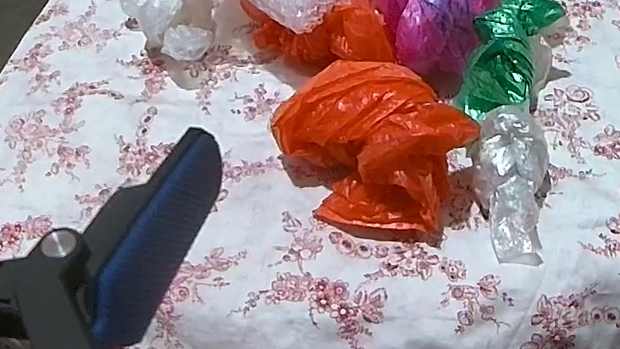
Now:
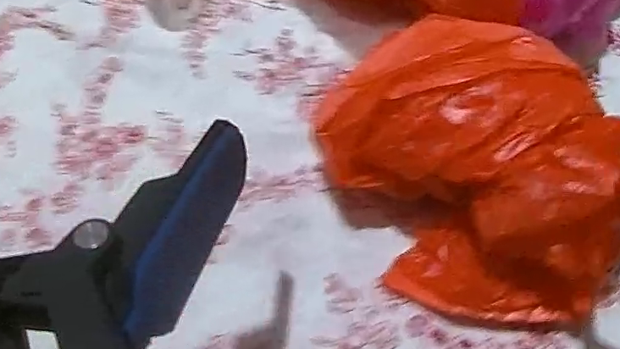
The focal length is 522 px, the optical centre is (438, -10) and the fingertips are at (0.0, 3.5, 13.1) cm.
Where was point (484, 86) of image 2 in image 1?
[357, 91]
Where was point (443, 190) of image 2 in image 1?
[345, 155]
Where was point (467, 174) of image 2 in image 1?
[349, 138]
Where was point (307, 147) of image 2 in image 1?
[274, 146]
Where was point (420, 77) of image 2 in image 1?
[323, 90]
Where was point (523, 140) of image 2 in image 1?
[378, 116]
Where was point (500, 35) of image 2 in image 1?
[372, 66]
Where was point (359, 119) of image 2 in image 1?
[292, 115]
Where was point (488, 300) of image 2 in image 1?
[371, 215]
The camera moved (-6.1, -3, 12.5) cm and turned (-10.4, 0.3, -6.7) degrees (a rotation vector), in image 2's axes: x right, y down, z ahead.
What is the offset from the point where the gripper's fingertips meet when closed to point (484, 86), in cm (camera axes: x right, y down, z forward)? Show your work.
Same point in image 1: (357, 91)
Lens distortion: small
With the camera's turn undone = (357, 91) rotated by (10.4, -0.3, 6.7) degrees = (350, -15)
Shift in x = 350 - 484 = -134 px
Pixels from centre = 350 - 438 = -88 px
Depth = (focal length · move right - pixels from centre · move ahead) / shift = (522 · (-6.1) - (-88) · 12.5) / (-134) = (-3184.2 - (-1100)) / (-134) = -2084.2 / (-134) = 15.6 cm
Right of the camera = (x - centre x) · depth / focal length = (484 - 438) · 15.6 / 522 = 1.4 cm
Down from the camera = (y - centre y) · depth / focal length = (86 - (-10)) · 15.6 / 522 = 2.9 cm
Offset = (right, down, depth) - fingertips = (1.4, 2.9, 15.6) - (0.0, 3.5, 13.1) = (1.4, -0.6, 2.5) cm
Between the fingers? no
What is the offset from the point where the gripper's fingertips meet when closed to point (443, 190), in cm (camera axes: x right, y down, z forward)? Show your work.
Same point in image 1: (345, 155)
Lens distortion: small
With the camera's turn undone = (345, 155) rotated by (10.4, -0.3, 6.7) degrees = (333, 44)
Shift in y = 44 - 190 = -146 px
Pixels from centre = 44 - (-10) = 54 px
Depth = (focal length · move down - pixels from centre · move ahead) / shift = (522 · (-3) - 54 · 12.5) / (-146) = (-1566 - 675) / (-146) = -2241 / (-146) = 15.3 cm
Right of the camera ≈ 0.2 cm
Down from the camera ≈ 6.2 cm
Offset = (right, down, depth) - fingertips = (0.2, 6.2, 15.3) - (0.0, 3.5, 13.1) = (0.2, 2.7, 2.2) cm
Between the fingers? no
